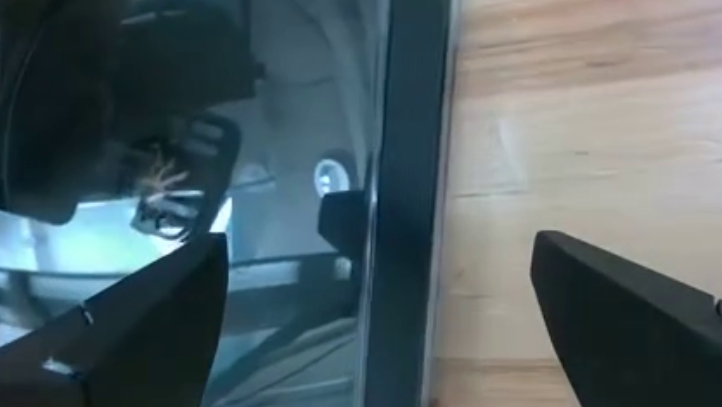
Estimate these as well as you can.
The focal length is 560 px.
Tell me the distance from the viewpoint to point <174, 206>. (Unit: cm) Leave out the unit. 14.9
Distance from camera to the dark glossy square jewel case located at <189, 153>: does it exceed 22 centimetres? No
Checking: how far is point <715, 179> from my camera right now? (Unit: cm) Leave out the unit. 10.6
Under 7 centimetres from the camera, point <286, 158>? No
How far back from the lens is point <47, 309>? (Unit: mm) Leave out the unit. 171
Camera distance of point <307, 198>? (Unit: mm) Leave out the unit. 134
